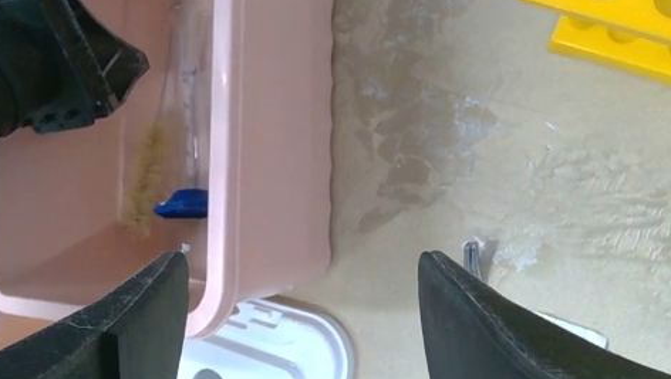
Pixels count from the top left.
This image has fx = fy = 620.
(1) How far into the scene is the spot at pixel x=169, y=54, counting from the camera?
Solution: 51.6cm
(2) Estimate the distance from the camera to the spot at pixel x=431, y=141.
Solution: 40.1cm
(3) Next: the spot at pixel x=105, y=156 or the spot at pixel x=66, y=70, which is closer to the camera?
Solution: the spot at pixel x=66, y=70
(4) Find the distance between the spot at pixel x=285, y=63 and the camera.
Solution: 36.6cm
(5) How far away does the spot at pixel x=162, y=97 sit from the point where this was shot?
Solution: 51.0cm
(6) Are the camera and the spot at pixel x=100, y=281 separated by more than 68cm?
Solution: no
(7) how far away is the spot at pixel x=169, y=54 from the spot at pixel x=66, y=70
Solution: 18.5cm
